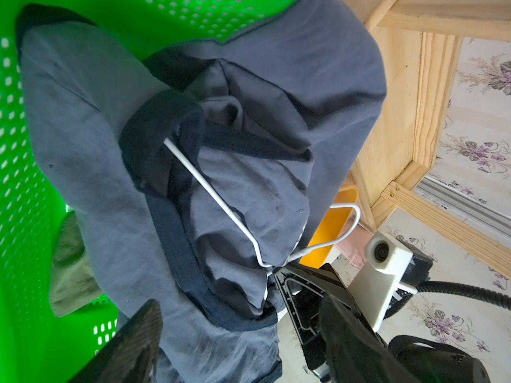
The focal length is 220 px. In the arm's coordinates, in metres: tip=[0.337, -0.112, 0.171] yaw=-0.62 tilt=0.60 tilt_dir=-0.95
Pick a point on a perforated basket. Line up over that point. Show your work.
Perforated basket: at (0, 209)
Where the gripper would land: (184, 210)
Error right in the image ≈ -0.078 m
Error up in the image ≈ 0.029 m
Image right, in the arm's axes = (cos(yaw), sin(yaw)) = (cos(-0.62), sin(-0.62)) = (0.814, -0.581)
Image up, in the arm's axes = (-sin(yaw), cos(yaw)) = (0.581, 0.814)
Move = error right × image right + error up × image up = -0.078 × (0.814, -0.581) + 0.029 × (0.581, 0.814) = (-0.047, 0.069) m
New position = tip + move = (0.337, -0.112) + (-0.047, 0.069) = (0.290, -0.043) m
Distance to move = √((-0.047)² + 0.069²) = 0.083 m
Already lined up (within 0.02 m)? 0.083 ≥ 0.02, so no
